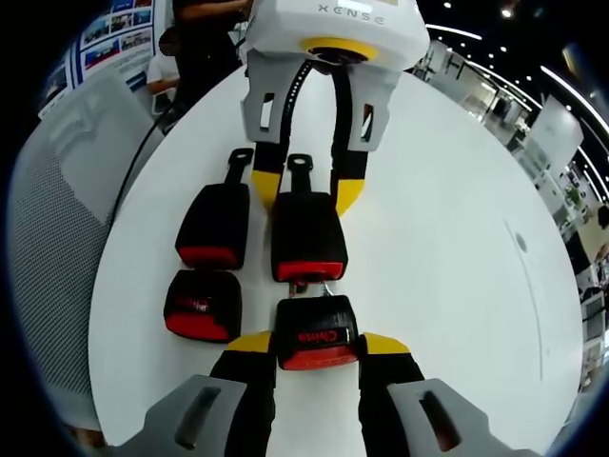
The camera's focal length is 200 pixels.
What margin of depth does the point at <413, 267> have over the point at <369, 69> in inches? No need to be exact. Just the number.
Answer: 3
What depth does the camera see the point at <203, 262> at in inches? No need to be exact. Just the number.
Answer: 5
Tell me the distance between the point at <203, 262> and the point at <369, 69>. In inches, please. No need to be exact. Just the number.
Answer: 7
